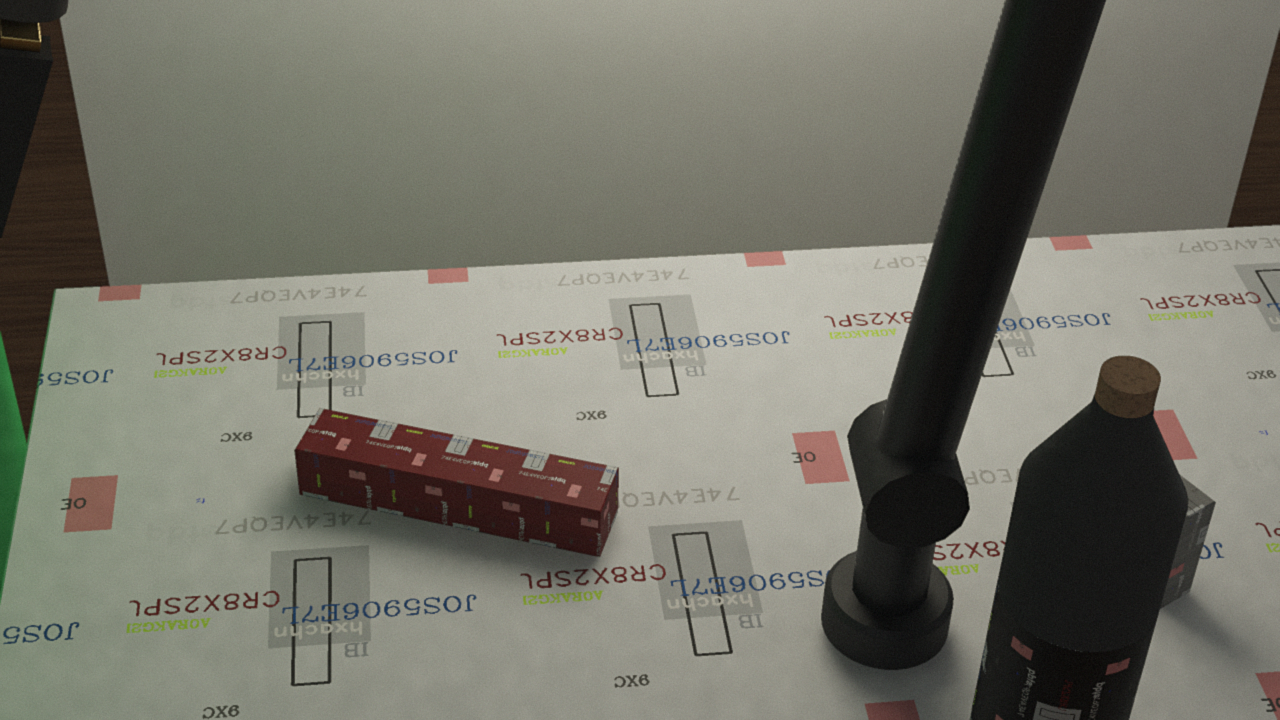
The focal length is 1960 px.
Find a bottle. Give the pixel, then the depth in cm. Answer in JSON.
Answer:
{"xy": [1085, 560], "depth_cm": 100.4}

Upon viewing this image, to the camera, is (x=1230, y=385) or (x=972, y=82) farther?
(x=972, y=82)

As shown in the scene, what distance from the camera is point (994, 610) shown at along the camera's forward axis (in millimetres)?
1088

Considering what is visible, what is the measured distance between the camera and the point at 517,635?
1251 millimetres

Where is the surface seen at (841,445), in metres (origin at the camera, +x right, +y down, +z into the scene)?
(0.144, 0.061, 1.398)

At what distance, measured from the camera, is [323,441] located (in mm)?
1324

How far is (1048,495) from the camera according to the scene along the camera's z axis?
1.008m

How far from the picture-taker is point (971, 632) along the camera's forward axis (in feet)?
4.143

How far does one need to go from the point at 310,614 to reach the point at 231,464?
6.22 inches

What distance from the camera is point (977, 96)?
101.7cm

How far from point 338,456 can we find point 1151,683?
547mm

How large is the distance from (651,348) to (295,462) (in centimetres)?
28.3

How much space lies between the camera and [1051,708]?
3.533 ft

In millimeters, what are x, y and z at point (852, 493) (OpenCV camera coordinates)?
(147, 93, 1360)

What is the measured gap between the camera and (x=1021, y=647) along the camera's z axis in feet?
3.494

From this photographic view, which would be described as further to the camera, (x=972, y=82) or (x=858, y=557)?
(x=972, y=82)

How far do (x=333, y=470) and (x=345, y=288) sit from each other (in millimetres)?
243
